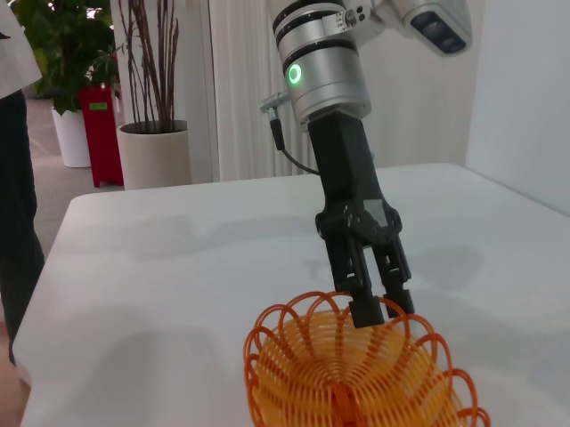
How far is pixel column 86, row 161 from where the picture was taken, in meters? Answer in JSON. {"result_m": 3.231}
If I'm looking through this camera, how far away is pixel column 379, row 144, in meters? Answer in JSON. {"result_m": 1.333}
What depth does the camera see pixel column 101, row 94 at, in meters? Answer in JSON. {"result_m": 2.821}
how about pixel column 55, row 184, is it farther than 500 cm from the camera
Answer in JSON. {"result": false}
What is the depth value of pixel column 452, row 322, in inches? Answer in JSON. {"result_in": 17.2}
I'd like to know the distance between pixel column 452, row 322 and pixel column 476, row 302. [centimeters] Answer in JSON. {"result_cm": 4.1}
